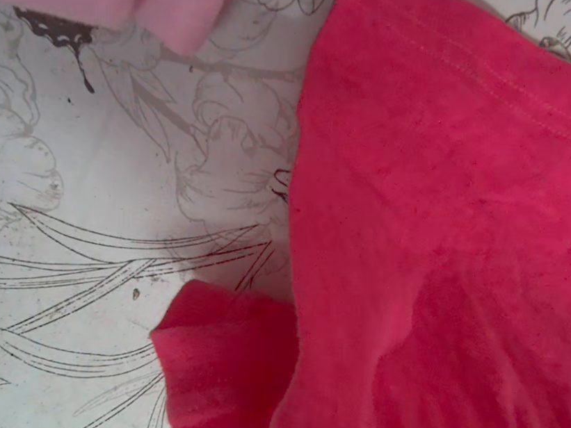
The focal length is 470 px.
Operator: Find the distance between the surface at (469, 169) and the camera.
A. 261 millimetres
B. 179 millimetres
Robot: B
Operator: Estimate the distance from the camera to the surface at (461, 267).
A. 103 millimetres
B. 180 millimetres
Robot: B
Operator: Let me know whether the surface at (90, 420) is farther from the camera than 400 millimetres.
A. No
B. Yes
Robot: A
Operator: Any idea how far the surface at (570, 374) is from the surface at (90, 420)?
A. 326 millimetres
B. 193 millimetres
Robot: B
